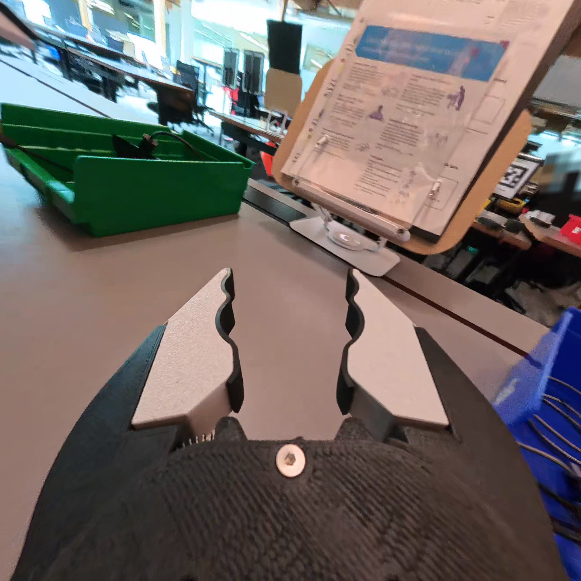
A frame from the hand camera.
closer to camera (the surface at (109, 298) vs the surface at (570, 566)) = the surface at (570, 566)
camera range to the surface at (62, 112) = 15 inches
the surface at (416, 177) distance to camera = 15 inches
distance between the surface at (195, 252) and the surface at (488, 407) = 14 inches
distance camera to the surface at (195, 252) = 14 inches
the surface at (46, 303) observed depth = 9 inches
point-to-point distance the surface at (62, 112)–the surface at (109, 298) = 14 inches
